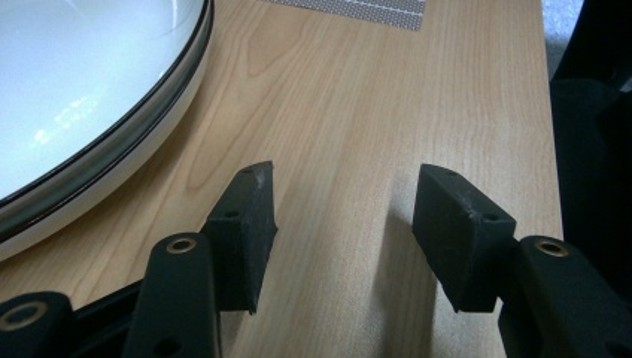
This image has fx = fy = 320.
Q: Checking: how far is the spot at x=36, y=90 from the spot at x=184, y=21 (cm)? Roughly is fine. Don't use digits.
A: six centimetres
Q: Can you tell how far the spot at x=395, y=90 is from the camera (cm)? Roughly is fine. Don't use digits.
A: fourteen centimetres
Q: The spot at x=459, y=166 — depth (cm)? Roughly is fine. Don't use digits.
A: twelve centimetres
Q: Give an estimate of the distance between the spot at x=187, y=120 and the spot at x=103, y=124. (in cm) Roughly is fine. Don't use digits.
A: three centimetres
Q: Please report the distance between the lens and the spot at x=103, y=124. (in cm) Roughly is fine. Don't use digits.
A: eleven centimetres
